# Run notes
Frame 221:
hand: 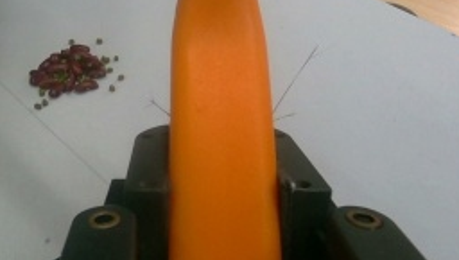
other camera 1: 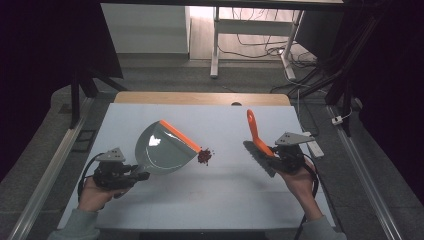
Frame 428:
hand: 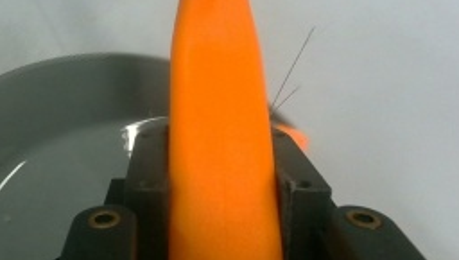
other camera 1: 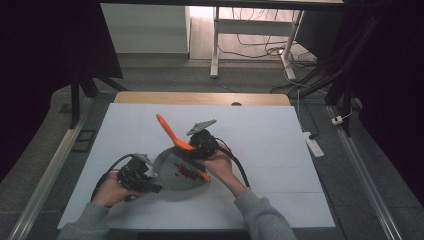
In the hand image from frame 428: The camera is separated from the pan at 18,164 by 0.18 m.
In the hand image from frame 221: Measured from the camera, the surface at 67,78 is 0.27 m away.
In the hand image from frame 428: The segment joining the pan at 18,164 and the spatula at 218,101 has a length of 0.14 m.
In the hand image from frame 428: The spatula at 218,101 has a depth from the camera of 0.09 m.
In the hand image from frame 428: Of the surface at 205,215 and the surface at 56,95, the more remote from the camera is the surface at 56,95.
